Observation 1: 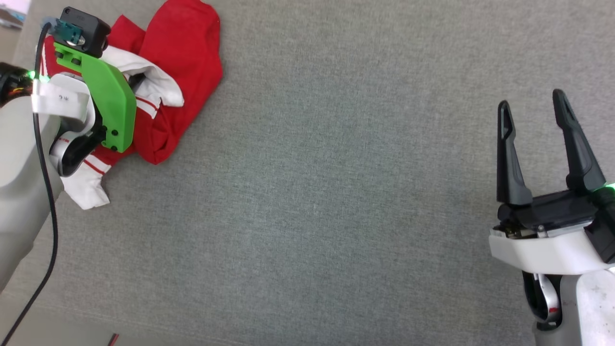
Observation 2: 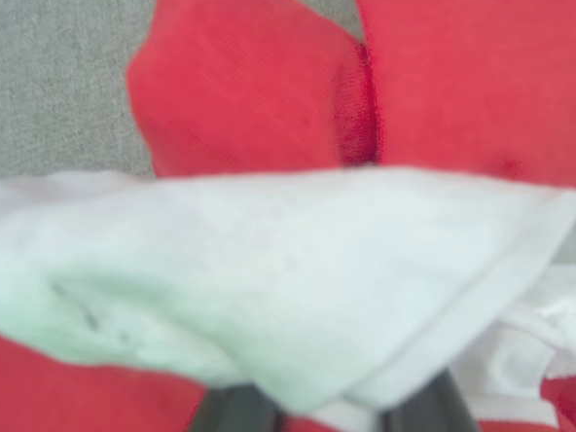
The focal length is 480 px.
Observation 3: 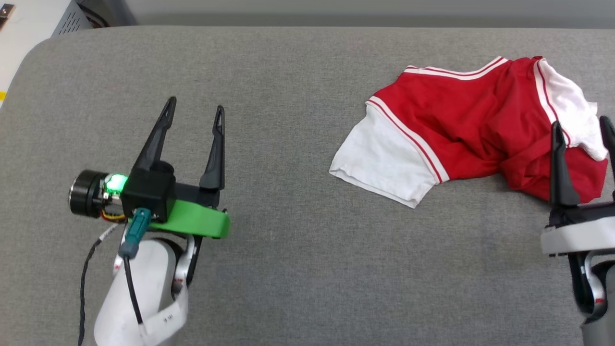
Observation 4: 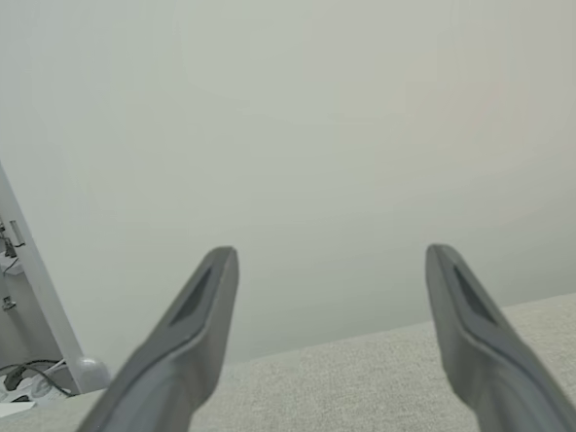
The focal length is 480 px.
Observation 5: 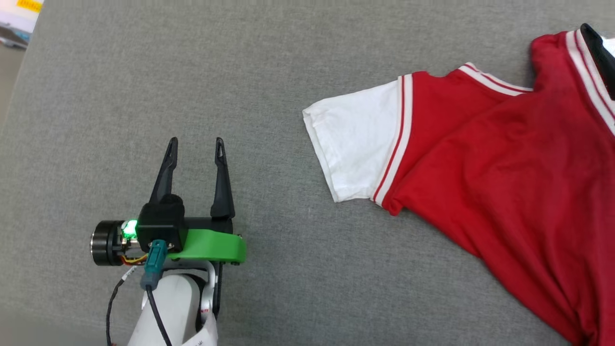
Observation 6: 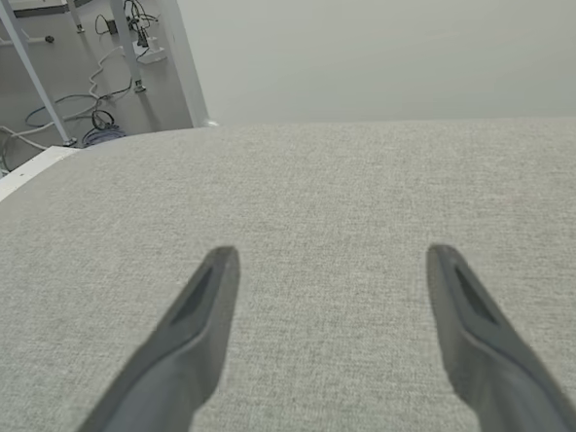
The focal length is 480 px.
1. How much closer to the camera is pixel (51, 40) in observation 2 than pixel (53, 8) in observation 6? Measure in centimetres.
240 centimetres
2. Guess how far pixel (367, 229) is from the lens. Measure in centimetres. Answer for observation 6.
25 centimetres
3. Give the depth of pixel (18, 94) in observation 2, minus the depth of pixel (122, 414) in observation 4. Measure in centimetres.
13 centimetres
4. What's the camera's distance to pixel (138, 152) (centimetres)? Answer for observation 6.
39 centimetres
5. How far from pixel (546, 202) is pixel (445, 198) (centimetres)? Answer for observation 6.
5 centimetres
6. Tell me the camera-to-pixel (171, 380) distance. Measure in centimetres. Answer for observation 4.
7 centimetres
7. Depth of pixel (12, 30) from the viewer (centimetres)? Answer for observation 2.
21 centimetres
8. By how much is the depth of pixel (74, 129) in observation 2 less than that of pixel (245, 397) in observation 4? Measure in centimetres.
17 centimetres
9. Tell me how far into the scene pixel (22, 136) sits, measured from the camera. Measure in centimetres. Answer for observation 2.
19 centimetres
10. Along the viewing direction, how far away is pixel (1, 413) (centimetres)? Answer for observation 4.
73 centimetres
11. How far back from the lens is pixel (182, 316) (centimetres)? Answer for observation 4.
9 centimetres
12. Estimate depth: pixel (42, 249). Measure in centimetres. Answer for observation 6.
29 centimetres
